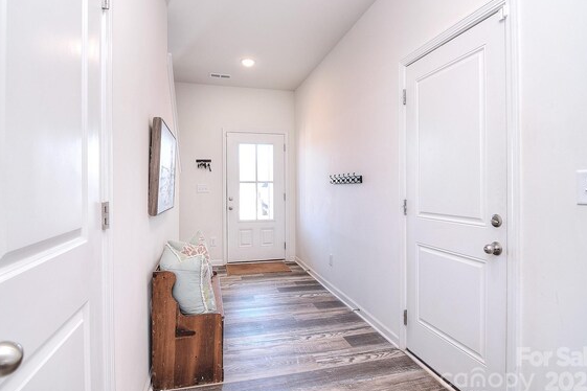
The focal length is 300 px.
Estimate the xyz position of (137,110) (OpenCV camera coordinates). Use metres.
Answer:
(-0.80, -0.44, 1.52)

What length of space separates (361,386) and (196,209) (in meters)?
3.35

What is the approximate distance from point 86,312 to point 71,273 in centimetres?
18

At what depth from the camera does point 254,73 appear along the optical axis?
4.03 m

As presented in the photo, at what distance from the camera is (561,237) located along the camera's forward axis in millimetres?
1238

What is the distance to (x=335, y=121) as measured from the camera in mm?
3322

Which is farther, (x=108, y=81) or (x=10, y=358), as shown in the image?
(x=108, y=81)

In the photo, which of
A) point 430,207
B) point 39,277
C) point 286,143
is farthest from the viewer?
point 286,143

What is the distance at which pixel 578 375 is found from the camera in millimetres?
1208

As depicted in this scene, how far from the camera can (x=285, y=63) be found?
3714 mm

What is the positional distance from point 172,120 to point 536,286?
10.3ft

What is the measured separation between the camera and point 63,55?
738 mm

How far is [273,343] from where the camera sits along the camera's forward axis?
91.1 inches

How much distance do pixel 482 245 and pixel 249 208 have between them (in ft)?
11.6

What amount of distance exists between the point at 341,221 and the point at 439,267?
1401mm

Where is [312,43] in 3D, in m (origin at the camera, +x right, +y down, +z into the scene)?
(0.20, -1.65, 3.20)

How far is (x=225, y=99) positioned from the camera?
4.54 meters

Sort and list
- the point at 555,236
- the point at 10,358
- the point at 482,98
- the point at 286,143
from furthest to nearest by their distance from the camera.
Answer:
the point at 286,143 → the point at 482,98 → the point at 555,236 → the point at 10,358

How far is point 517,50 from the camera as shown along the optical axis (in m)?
1.37

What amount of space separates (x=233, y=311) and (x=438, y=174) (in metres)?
2.18

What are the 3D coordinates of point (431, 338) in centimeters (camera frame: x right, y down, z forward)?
(88, 91, 197)

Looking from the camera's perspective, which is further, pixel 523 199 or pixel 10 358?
pixel 523 199
